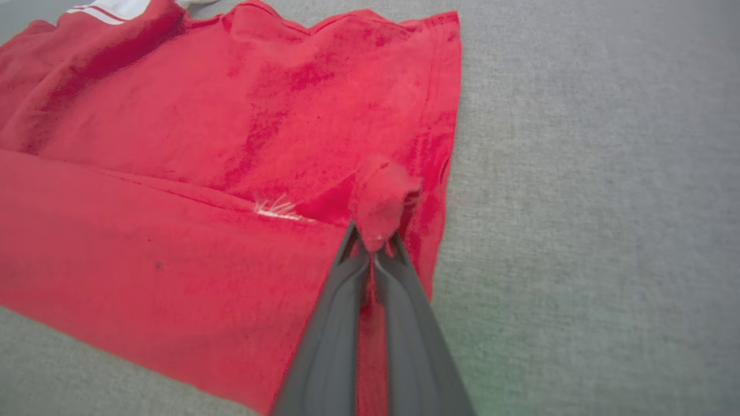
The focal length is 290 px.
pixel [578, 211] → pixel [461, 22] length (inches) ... 6
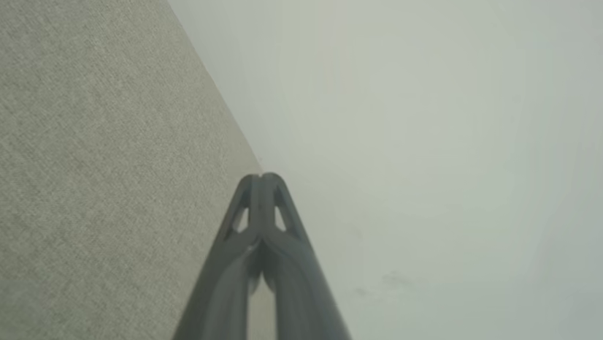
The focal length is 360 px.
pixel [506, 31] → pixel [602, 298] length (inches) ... 29
